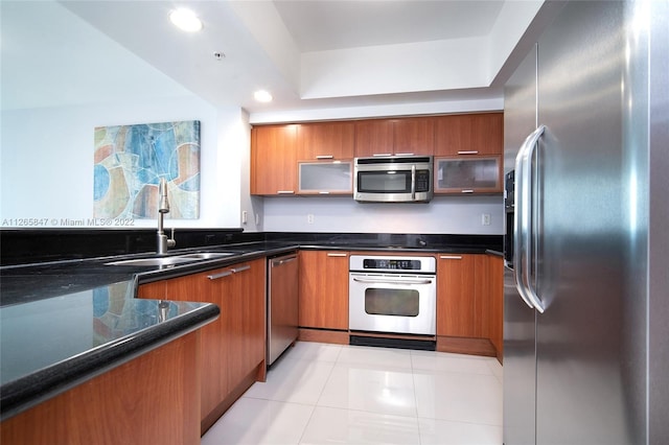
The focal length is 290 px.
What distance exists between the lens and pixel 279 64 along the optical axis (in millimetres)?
2174

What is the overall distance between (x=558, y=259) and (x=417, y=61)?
7.24 feet

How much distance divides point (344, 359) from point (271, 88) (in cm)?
236

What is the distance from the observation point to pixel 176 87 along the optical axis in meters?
3.06

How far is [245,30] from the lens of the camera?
1705mm

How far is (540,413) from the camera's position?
1016 millimetres

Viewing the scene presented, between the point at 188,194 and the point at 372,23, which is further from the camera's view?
the point at 188,194

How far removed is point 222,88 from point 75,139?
234 cm

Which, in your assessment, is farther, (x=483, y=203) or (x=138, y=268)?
(x=483, y=203)

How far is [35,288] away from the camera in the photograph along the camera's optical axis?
78 centimetres

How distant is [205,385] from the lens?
1385 mm

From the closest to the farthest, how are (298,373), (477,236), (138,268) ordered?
(138,268)
(298,373)
(477,236)

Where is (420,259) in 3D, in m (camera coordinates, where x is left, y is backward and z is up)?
(-0.76, -2.51, -0.33)

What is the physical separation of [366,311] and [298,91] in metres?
2.10

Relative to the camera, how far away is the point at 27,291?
0.74 metres

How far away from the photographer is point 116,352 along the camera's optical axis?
0.38 metres

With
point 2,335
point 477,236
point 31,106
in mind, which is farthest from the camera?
point 31,106

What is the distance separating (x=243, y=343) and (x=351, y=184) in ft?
5.79

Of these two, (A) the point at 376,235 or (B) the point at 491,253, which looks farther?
(A) the point at 376,235

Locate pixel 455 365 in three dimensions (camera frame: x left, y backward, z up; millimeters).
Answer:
(-953, -2258, -1126)

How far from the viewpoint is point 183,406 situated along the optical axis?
0.60 meters

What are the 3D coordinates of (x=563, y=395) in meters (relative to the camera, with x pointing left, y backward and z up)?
(-0.70, -0.88, -0.53)

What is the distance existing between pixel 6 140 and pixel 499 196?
5933mm
